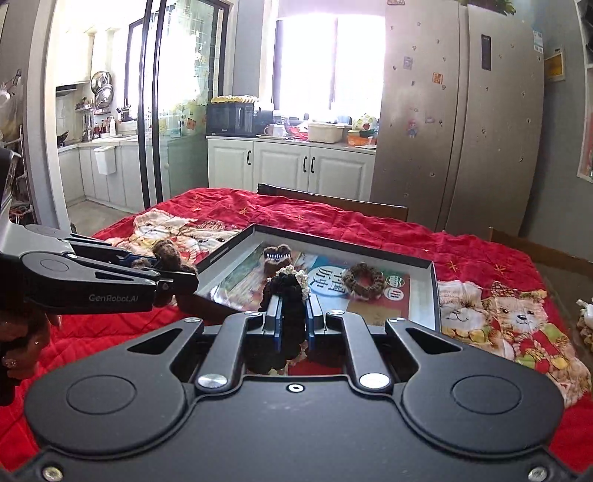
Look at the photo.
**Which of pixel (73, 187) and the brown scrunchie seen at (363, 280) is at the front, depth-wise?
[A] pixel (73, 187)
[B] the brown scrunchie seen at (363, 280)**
B

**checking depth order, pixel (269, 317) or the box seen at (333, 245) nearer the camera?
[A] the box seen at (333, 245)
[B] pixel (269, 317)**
B

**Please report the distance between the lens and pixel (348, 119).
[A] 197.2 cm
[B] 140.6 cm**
A

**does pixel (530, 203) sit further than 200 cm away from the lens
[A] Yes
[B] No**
B

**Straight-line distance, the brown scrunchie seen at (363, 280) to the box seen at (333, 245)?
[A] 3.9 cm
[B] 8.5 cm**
B

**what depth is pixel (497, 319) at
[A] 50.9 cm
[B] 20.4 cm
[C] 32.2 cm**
C

